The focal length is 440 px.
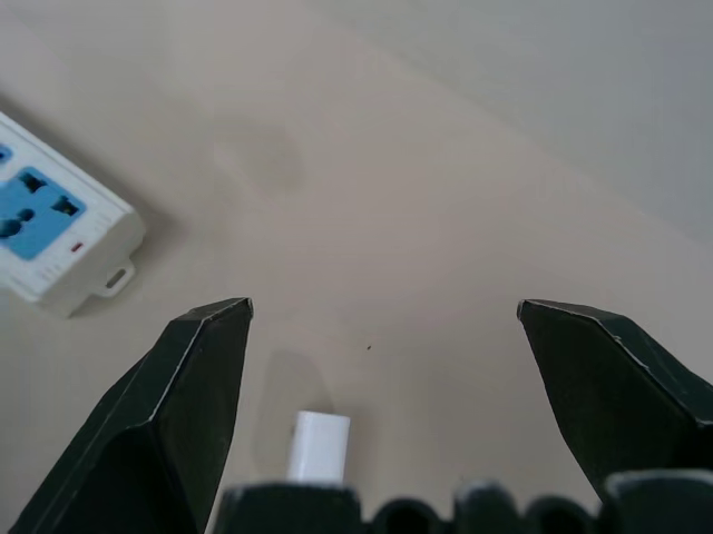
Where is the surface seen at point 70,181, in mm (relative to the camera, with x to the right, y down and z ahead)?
(-136, -41, 211)

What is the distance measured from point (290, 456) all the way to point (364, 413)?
0.044m

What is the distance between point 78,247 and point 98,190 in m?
0.033

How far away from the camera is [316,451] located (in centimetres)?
19.5

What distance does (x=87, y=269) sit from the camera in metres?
0.200

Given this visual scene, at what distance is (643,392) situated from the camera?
0.065m

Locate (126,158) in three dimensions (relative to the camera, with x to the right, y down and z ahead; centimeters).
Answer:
(-12.4, -6.0, 24.2)

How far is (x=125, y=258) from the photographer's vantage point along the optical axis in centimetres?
22.0

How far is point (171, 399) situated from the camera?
6.1 centimetres

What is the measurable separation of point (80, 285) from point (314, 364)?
118 millimetres

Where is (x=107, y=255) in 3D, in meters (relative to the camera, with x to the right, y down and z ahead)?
(-0.116, -0.005, 0.208)

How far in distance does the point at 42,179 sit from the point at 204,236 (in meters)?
0.079

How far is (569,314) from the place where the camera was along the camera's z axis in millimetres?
83

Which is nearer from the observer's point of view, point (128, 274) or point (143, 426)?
point (143, 426)

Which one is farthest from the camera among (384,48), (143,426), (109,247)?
(384,48)

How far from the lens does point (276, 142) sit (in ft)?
0.885

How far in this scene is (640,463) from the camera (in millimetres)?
66

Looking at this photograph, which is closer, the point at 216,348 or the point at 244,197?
the point at 216,348

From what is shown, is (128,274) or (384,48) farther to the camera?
(384,48)

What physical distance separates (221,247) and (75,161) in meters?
0.090

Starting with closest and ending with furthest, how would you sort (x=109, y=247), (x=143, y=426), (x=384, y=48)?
(x=143, y=426) < (x=109, y=247) < (x=384, y=48)

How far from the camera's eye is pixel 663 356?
68mm
